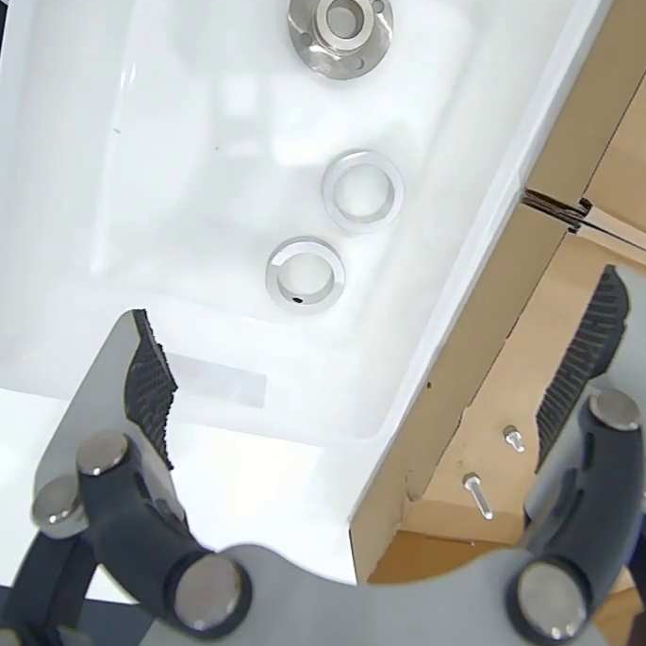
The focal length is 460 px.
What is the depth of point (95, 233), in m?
0.26
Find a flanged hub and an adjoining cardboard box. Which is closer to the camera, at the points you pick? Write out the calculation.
Flanged hub: at (341, 22), depth ≈ 22.7 cm
Adjoining cardboard box: at (505, 336), depth ≈ 27.0 cm
Compare the depths: 22.7 < 27.0
Closer: flanged hub
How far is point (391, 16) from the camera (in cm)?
23.9
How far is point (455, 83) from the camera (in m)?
0.27
